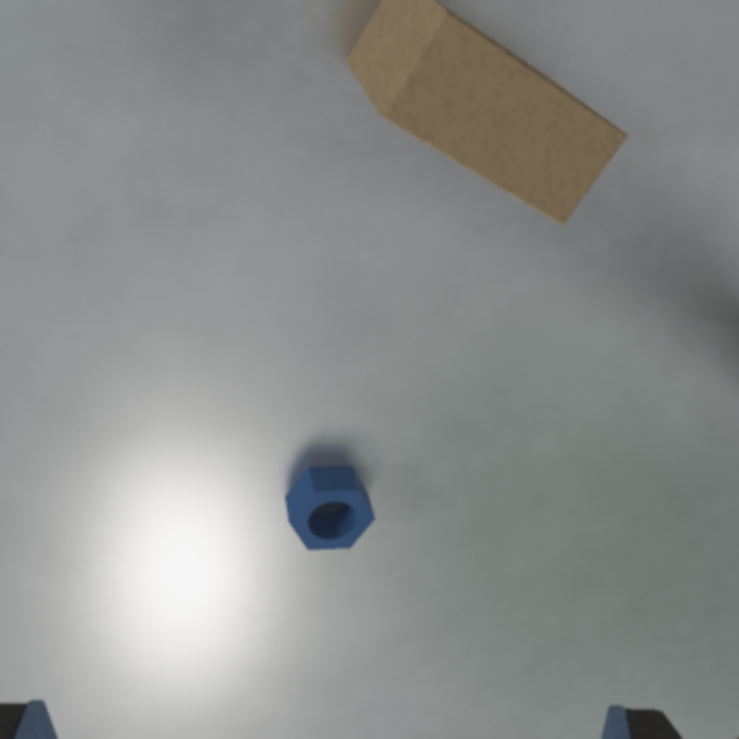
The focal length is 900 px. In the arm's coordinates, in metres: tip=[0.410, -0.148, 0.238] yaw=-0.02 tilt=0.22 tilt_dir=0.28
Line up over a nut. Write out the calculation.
Nut: pixel (328, 524)
Spot straight below the gripper: (233, 134)
Error right in the picture ≈ 0.031 m
Error up in the picture ≈ -0.205 m
Picture right, in the arm's axes = (cos(yaw), sin(yaw)) = (cos(-0.02), sin(-0.02)) = (1.000, -0.020)
Picture up, in the arm's axes = (-sin(yaw), cos(yaw)) = (0.020, 1.000)
Move = error right × picture right + error up × picture up = 0.031 × (1.000, -0.020) + (-0.205) × (0.020, 1.000) = (0.027, -0.206) m
Goal = tip + move = (0.410, -0.148) + (0.027, -0.206) = (0.437, -0.354) m
Distance to move = √(0.027² + (-0.206)²) = 0.208 m
Already lined up (within 0.02 m)? 0.208 ≥ 0.02, so no
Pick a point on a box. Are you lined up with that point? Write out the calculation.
Box: pixel (482, 105)
Spot straight below the gripper: (233, 134)
Error right in the picture ≈ 0.081 m
Error up in the picture ≈ 0.029 m
Picture right, in the arm's axes = (cos(yaw), sin(yaw)) = (cos(-0.02), sin(-0.02)) = (1.000, -0.020)
Picture up, in the arm's axes = (-sin(yaw), cos(yaw)) = (0.020, 1.000)
Move = error right × picture right + error up × picture up = 0.081 × (1.000, -0.020) + 0.029 × (0.020, 1.000) = (0.082, 0.027) m
Goal = tip + move = (0.410, -0.148) + (0.082, 0.027) = (0.492, -0.121) m
Distance to move = √(0.082² + 0.027²) = 0.086 m
Lined up (within 0.02 m)? 0.086 ≥ 0.02, so no
